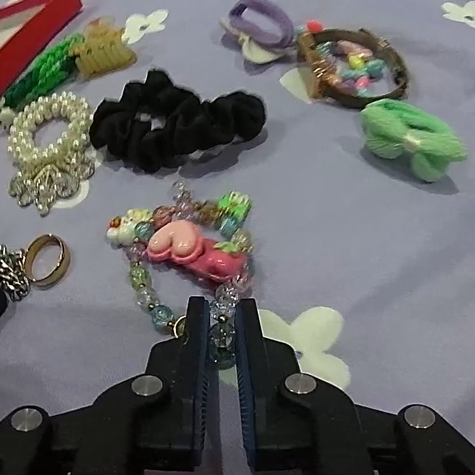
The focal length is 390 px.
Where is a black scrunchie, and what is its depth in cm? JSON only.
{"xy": [193, 122], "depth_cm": 17.2}
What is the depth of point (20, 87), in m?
0.225
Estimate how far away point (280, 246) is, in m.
0.146
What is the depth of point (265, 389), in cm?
7.9
